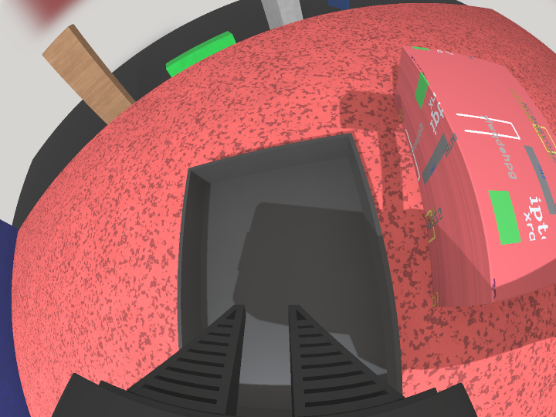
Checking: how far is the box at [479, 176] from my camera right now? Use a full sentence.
The box at [479, 176] appears at a camera distance of 3.1 in.
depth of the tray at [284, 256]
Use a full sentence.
From where the picture was taken, the tray at [284, 256] is about 6.1 in away.
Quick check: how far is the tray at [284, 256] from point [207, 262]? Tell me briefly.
Straight-line distance, the tray at [284, 256] to point [207, 262]: 2.4 in.
